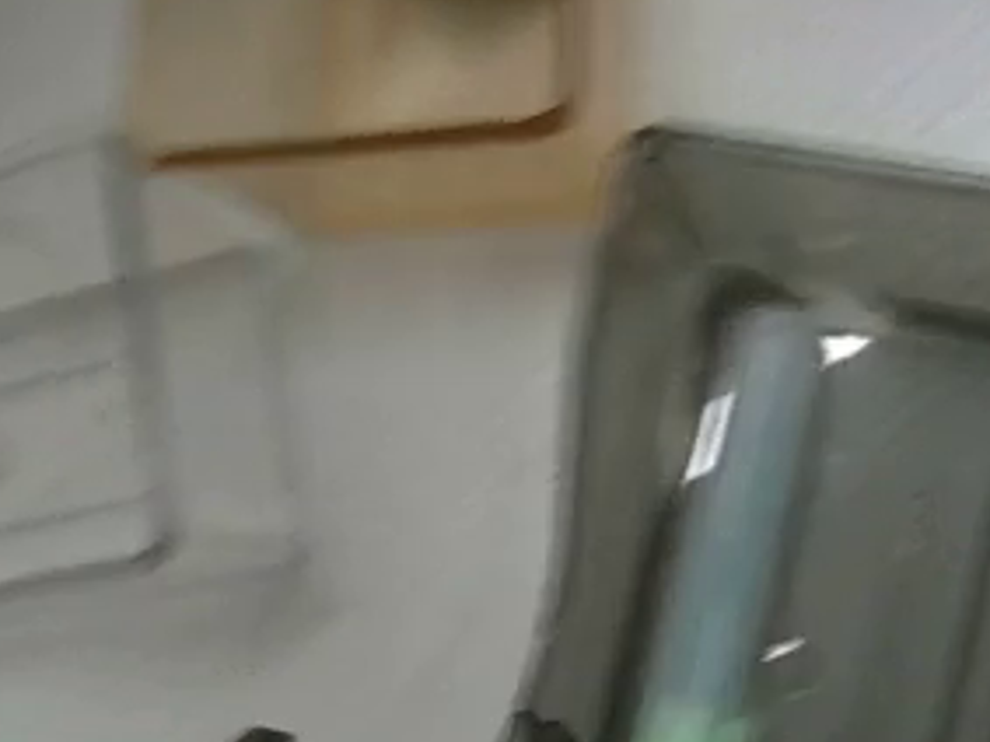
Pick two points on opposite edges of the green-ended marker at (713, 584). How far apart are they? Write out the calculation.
True size ~ 2.1 cm
Opposite edges: (667, 575), (777, 597)
Apparent size = sqrt((777 - 667)**2 + (597 - 575)**2) = 112 px
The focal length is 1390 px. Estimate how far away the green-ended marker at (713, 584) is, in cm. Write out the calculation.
Distance from the camera = focal length * true size / apparent size = 1390 * 2.1 / 112 = 26.1 cm
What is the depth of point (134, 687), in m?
0.308
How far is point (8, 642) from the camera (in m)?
0.318
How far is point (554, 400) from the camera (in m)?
0.280
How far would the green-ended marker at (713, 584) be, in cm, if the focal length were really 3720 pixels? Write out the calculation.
Distance from the camera = focal length * true size / apparent size = 3720 * 2.1 / 112 = 69.8 cm
